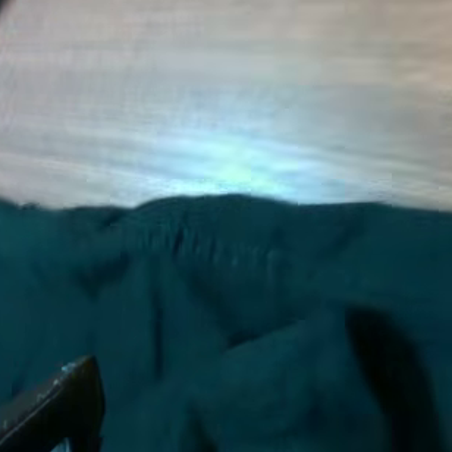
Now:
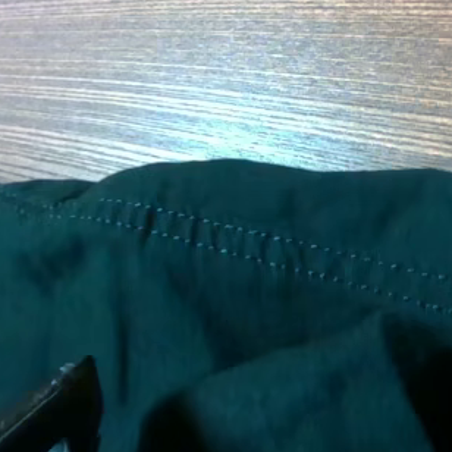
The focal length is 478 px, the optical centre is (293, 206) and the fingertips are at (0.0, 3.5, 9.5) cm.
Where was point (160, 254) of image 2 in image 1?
[187, 265]
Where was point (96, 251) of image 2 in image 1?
[137, 262]
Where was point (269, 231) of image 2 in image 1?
[265, 245]
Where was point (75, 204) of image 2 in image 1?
[120, 229]
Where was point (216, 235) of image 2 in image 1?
[228, 252]
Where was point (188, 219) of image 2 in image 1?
[207, 240]
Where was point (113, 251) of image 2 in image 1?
[151, 263]
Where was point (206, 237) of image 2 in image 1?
[220, 253]
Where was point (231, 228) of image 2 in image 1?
[238, 246]
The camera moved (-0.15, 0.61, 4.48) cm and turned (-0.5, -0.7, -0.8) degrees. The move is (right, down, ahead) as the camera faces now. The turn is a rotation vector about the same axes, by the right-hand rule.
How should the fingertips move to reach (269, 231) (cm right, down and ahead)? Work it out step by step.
Match in image 1: (265, 245)
Lens distortion: small
With the camera's turn undone = (265, 245) rotated by (0.5, 0.7, 0.8) degrees = (270, 240)
Disparity in y = 240 - 231 = 9 px, too small to triangulate
Depth by eye ≈ 13.1 cm
Right of the camera = (x - centre x) × depth / focal length = (269 - 293) × 13.1 / 478 = -0.7 cm
Down from the camera = (y - centre y) × depth / focal length = (231 - 206) × 13.1 / 478 = 0.7 cm
Offset = (right, down, depth) - fingertips = (-0.7, 0.7, 13.1) - (0.0, 3.5, 9.5) = (-0.7, -2.8, 3.6) cm
Between the fingers? no
